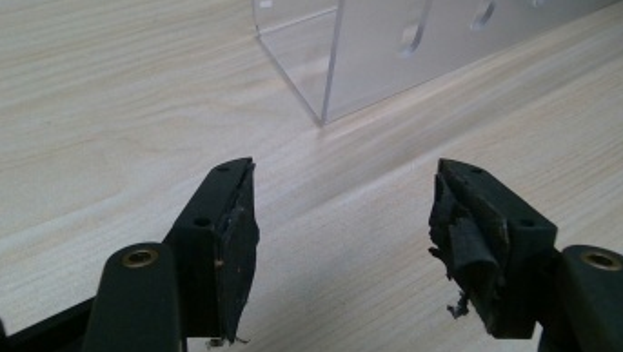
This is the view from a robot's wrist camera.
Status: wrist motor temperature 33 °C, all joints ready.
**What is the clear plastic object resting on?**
The clear plastic object is on a light wood-grain surface.

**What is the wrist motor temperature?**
The wrist motor temperature is 33 °C.

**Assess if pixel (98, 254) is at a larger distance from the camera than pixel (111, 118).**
No.

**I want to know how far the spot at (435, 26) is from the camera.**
15.3 cm.

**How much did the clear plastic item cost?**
Can't tell from the photo.

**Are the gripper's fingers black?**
Yes, the gripper's fingers are black.

